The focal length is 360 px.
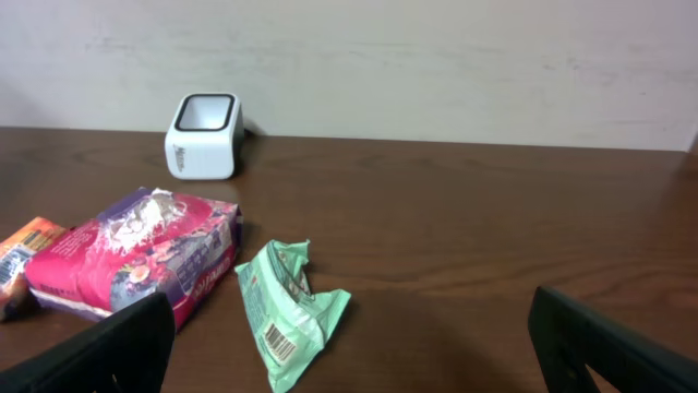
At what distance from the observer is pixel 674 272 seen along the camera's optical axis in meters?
0.34

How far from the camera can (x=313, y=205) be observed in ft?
1.42

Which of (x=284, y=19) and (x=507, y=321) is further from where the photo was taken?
(x=284, y=19)

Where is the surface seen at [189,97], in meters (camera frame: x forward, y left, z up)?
(0.504, 0.224, 0.139)

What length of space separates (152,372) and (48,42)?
2.276 feet

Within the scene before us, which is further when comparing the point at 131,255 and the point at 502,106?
the point at 502,106

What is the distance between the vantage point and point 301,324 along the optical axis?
23.9 centimetres

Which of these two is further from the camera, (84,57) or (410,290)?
(84,57)

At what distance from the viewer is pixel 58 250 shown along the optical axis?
0.27m

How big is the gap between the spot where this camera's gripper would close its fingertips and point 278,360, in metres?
0.17

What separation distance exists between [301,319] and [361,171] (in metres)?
0.30

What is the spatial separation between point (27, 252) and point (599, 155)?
735 millimetres

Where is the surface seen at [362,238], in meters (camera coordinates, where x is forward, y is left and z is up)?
(0.380, -0.018, -0.046)

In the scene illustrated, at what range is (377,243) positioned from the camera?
14.69 inches

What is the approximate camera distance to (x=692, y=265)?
35.1 centimetres

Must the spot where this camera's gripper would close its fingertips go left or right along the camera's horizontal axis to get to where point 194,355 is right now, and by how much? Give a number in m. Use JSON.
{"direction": "left", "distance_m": 0.111}

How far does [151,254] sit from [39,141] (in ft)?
1.63

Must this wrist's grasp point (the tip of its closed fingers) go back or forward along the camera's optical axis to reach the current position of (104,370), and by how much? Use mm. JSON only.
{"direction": "back", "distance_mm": 27}

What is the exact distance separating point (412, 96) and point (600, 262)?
0.35m

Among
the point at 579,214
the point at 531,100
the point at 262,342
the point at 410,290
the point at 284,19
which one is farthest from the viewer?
the point at 531,100

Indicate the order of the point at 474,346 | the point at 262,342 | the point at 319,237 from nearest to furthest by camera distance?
the point at 262,342 → the point at 474,346 → the point at 319,237

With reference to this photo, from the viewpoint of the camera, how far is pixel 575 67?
541 mm

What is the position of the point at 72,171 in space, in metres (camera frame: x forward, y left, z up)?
(0.496, 0.387, 0.033)

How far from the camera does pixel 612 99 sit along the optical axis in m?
0.56

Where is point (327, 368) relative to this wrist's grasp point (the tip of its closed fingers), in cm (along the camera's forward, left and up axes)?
(15.8, 1.3, -8.9)

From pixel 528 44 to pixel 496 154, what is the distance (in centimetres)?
16.9

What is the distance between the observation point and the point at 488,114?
22.95 inches
